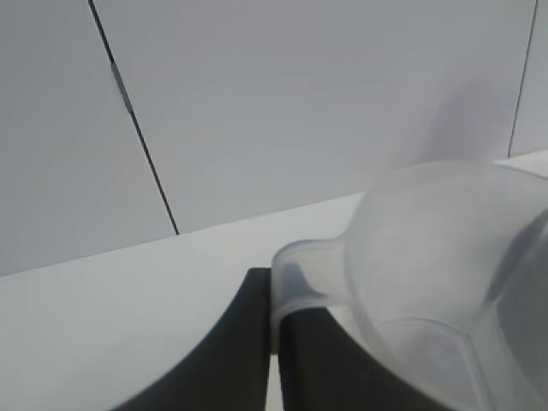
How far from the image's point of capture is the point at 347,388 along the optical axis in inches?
2.61

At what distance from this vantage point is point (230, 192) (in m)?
0.451

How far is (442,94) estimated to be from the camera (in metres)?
0.447

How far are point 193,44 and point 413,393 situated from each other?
0.345 m

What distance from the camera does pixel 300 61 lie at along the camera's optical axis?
392 mm

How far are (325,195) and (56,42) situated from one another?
0.940 feet

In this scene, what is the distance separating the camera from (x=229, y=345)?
0.081 m

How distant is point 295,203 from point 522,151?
0.270 metres

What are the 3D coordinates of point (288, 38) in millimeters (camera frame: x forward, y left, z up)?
(379, -7, 133)

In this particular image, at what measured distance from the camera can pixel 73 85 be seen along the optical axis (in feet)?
1.187

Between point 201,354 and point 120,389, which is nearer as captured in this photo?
point 201,354

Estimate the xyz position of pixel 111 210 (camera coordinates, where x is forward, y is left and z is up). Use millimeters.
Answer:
(435, 164, -16)

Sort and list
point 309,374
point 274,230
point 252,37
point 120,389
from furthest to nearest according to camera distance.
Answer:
point 274,230 → point 252,37 → point 120,389 → point 309,374

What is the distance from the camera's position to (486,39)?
0.426 meters

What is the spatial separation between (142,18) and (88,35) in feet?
0.145

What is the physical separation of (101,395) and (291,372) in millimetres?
294

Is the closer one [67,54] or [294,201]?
[67,54]

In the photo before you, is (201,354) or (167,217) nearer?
(201,354)

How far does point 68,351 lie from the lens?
353mm

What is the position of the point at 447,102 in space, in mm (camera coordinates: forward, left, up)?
(453, -171, 94)

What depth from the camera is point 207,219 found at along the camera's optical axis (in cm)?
46.3

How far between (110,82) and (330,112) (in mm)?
198

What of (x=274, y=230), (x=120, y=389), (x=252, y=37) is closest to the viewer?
(x=120, y=389)
